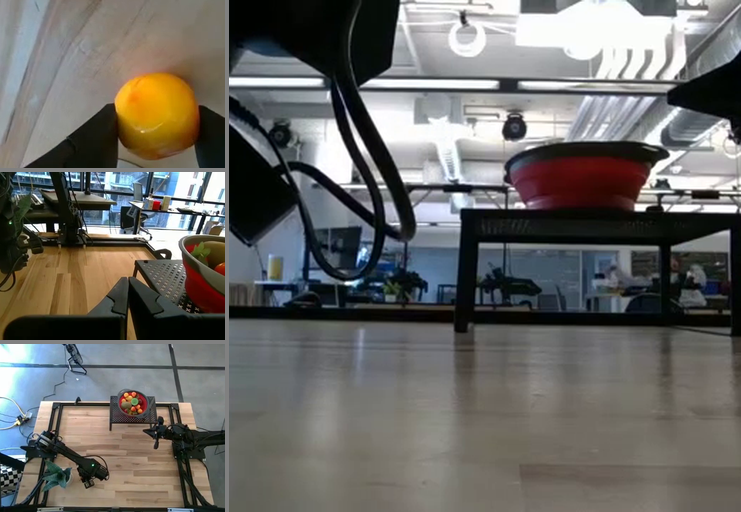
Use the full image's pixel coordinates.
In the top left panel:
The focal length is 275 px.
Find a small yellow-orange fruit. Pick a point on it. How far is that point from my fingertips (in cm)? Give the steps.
Where the fingertips would meet: pixel (154, 119), depth: about 11.0 cm
Small yellow-orange fruit: pixel (157, 113), depth: about 9.0 cm
Ahead = object depth - fingertip depth = 9.0 - 11.0 = -2.0 cm
Right of the fingertips: about -0.1 cm
Down from the fingertips: about -0.5 cm
Total distance = sqrt(ahead^2 + right^2 + down^2) = sqrt((-2.0)^2 + (-0.1)^2 + (-0.5)^2) = 2.1 cm
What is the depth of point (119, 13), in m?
0.090
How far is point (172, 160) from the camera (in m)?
0.156
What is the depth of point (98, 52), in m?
0.101
